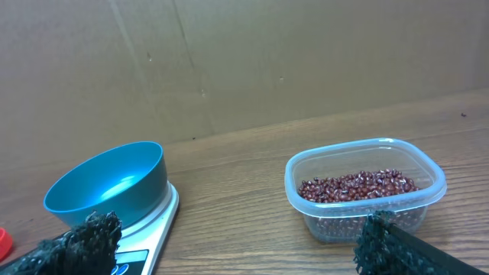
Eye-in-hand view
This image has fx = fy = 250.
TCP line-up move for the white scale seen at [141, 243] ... left: 13.5 cm / down: 19.4 cm
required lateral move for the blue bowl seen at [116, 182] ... left
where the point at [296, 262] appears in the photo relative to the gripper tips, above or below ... below
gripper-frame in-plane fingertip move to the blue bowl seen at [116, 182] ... left: 22.2 cm / down: 18.2 cm
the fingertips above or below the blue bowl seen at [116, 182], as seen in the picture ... below
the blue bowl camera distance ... 43.2 cm
